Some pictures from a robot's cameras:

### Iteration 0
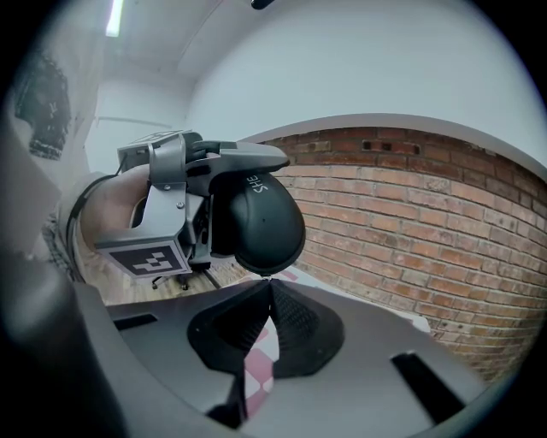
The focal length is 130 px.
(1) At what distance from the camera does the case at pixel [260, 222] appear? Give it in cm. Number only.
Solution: 11.3
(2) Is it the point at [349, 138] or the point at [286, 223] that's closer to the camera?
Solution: point at [286, 223]
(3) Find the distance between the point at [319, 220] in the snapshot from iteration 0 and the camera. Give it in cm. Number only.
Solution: 57.0
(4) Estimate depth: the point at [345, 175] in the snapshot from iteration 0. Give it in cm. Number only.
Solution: 48.1

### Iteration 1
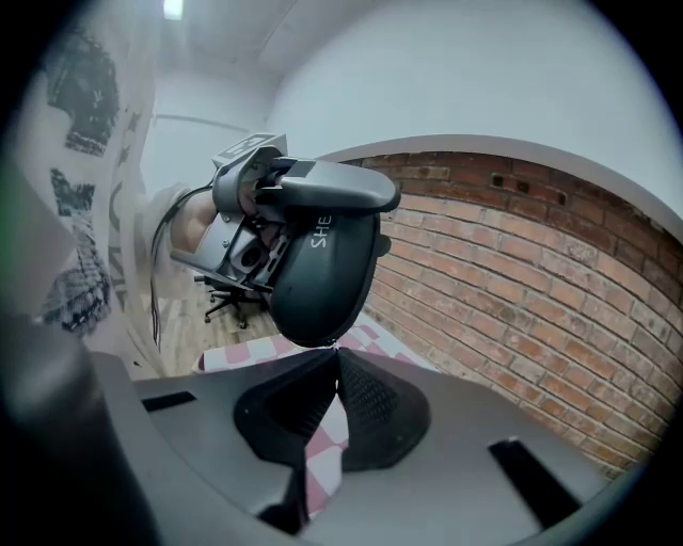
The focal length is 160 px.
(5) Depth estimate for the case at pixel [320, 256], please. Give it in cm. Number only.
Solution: 11.7
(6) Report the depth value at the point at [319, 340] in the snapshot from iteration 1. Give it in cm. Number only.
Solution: 11.6

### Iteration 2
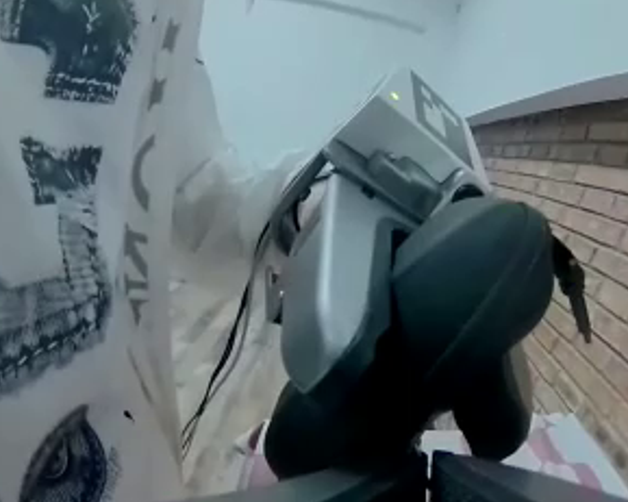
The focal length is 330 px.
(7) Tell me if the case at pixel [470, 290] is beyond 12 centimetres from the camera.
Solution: No
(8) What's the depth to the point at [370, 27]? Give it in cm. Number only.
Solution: 223.4
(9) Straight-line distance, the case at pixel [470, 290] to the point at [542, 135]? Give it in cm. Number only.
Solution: 114.6

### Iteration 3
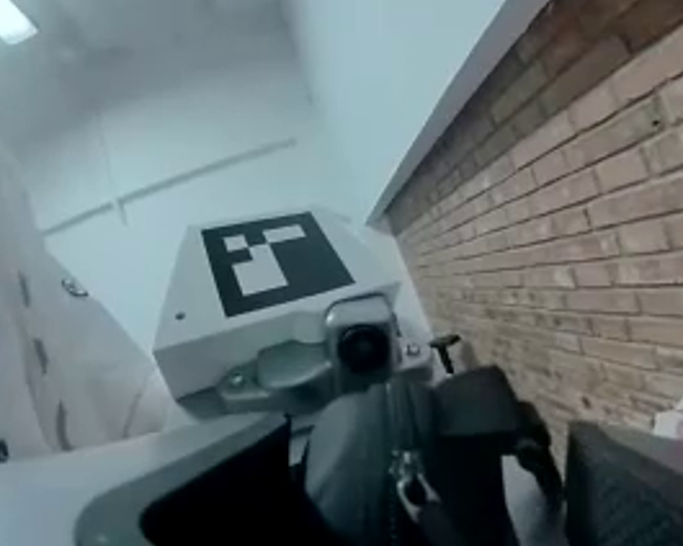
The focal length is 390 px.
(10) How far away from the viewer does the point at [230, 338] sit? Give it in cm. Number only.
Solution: 13.9
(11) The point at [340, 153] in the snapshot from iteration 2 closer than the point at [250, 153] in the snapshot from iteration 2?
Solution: Yes
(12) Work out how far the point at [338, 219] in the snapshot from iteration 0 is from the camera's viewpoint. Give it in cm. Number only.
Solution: 51.2

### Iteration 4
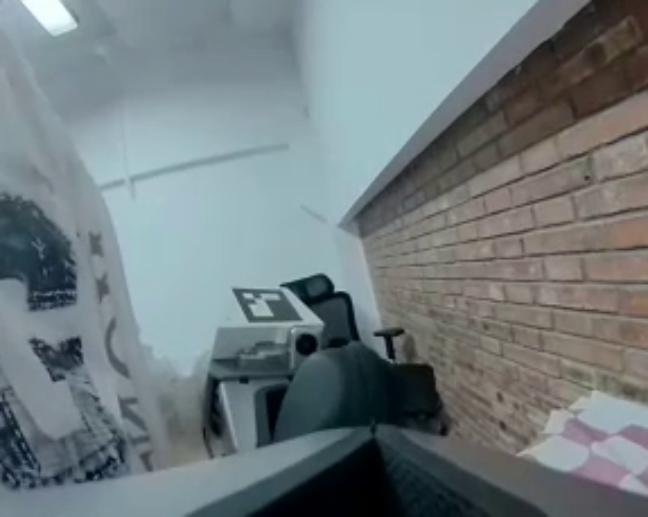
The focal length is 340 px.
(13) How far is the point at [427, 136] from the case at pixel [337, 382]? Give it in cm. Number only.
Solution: 92.3
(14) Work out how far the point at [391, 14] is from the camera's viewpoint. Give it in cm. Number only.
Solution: 80.8
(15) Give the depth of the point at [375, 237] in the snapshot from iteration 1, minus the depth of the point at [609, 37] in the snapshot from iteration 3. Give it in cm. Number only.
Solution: -29.3
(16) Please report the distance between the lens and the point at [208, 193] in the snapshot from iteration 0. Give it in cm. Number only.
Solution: 13.1
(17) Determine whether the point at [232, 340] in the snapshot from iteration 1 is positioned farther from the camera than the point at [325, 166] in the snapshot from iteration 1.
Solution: Yes
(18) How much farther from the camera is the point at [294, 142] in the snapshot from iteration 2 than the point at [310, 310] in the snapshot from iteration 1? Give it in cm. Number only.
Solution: 242.2
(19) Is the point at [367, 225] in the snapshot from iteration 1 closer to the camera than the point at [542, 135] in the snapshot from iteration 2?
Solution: Yes
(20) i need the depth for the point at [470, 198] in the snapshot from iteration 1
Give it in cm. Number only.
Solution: 39.1
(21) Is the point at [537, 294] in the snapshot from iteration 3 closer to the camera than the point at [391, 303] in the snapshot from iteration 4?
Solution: Yes
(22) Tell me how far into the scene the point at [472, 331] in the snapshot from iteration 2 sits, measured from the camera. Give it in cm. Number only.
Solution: 7.9
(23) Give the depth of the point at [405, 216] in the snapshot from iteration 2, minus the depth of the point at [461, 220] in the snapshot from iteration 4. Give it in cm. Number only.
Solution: -84.2
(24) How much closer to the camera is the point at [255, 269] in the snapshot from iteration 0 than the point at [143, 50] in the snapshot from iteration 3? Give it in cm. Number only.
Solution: 253.3
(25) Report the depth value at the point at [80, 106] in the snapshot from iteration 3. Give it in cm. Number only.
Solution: 261.6
